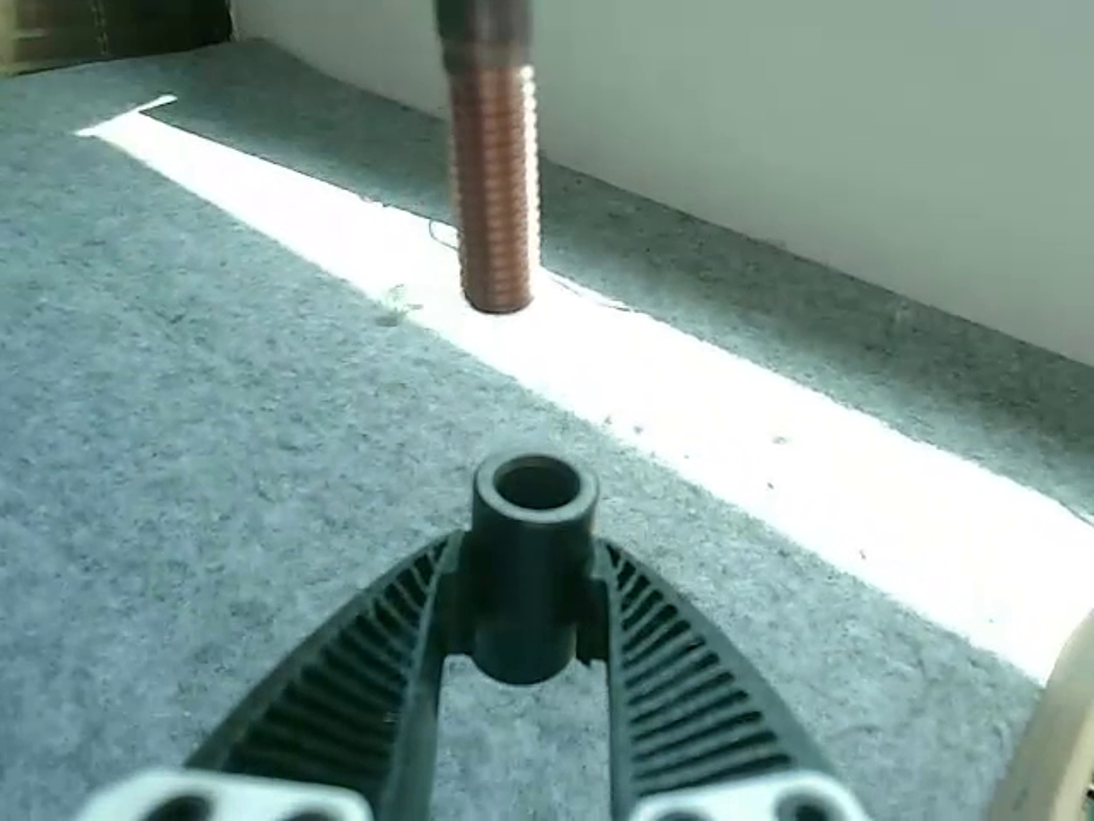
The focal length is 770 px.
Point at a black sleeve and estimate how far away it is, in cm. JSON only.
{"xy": [535, 544], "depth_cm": 10.5}
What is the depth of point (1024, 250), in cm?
40.1
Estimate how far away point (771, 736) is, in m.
0.083
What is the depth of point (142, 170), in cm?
46.2
